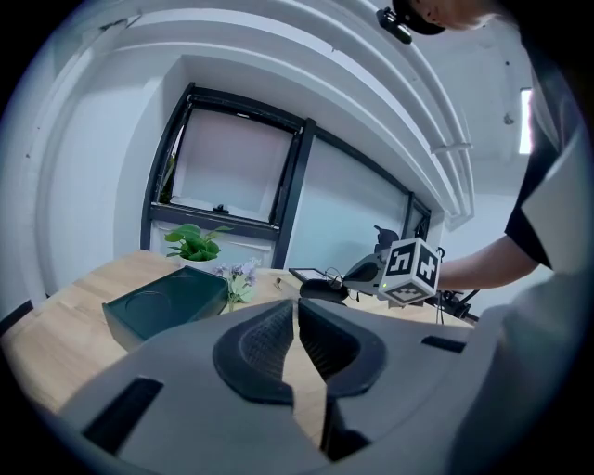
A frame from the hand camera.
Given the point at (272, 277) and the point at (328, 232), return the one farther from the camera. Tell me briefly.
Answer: The point at (328, 232) is deeper.
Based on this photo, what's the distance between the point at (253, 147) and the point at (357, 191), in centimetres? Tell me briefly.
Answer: Somewhere around 102.6cm.
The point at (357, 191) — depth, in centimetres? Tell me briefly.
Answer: That's 129.5cm.
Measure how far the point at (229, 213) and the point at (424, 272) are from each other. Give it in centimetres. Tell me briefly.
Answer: Around 108.2cm, point to point.
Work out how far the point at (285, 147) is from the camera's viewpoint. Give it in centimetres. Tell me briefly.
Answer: 97.9cm.
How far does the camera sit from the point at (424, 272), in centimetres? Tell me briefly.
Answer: 15.1cm.
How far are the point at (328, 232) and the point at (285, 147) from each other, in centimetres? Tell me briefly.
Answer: I'd say 79.8cm.
